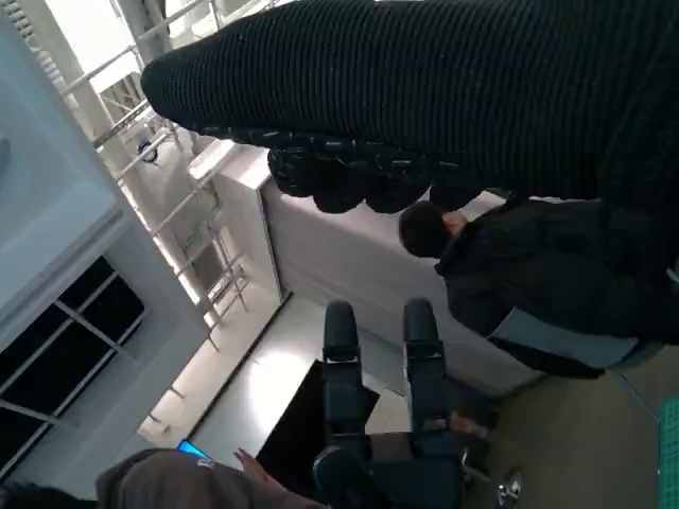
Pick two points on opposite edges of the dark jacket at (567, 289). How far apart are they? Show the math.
Actual size: about 58.4 cm
Edge pixels: (448, 289), (668, 289)
Apparent size = 668 - 448 = 220 px
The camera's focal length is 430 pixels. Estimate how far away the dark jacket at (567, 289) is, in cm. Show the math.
Distance from the camera = focal length * actual size / apparent size = 430 * 58.4 / 220 = 114.1 cm
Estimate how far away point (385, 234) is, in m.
3.057
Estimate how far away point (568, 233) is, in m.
1.079
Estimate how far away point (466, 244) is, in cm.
130.5
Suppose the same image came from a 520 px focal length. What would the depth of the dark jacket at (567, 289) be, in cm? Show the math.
Distance from the camera = focal length * actual size / apparent size = 520 * 58.4 / 220 = 138.0 cm
